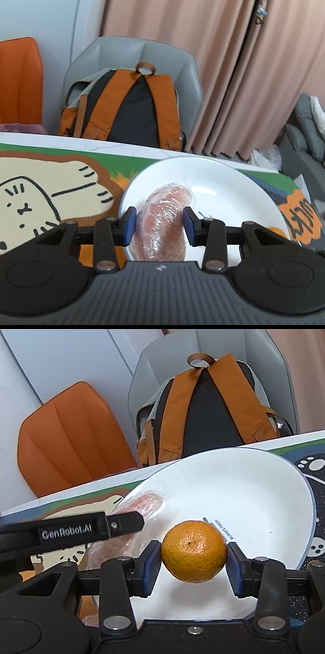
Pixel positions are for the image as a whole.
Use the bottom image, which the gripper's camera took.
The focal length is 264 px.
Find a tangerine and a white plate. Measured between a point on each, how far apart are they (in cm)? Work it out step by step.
Tangerine: at (193, 552), depth ≈ 12.6 cm
White plate: at (279, 498), depth ≈ 21.5 cm
Gap in the image plane ≈ 7.5 cm
Depth gap = 21.5 − 12.6 = 8.9 cm
Distance = √(gap in the image plane² + depth gap²) = √(7.5² + 8.9²) = 11.6 cm
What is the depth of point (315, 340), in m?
1.062
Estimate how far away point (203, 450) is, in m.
0.551
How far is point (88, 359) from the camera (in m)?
0.875
